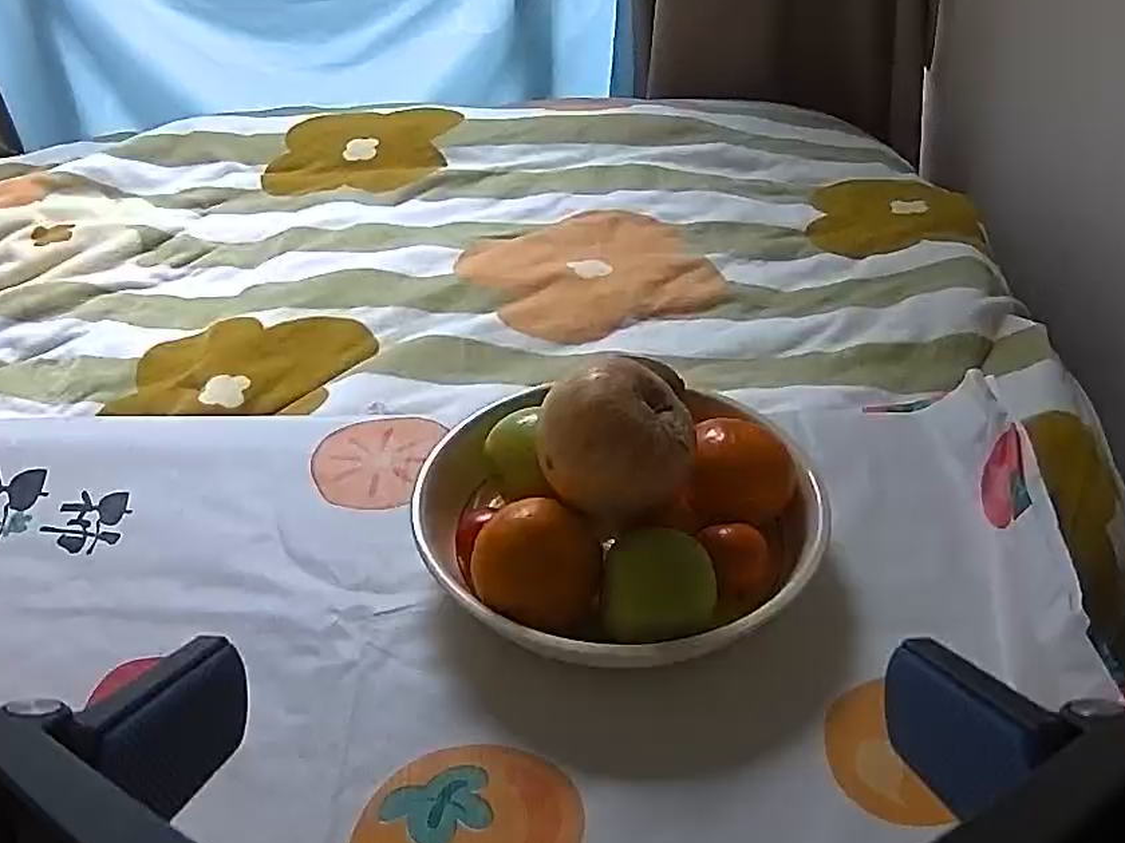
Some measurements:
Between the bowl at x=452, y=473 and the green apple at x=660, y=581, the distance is 14.3 cm.
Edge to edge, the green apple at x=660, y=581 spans 4.9 cm.
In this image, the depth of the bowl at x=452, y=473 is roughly 51.8 cm.
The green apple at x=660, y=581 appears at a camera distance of 42.3 cm.
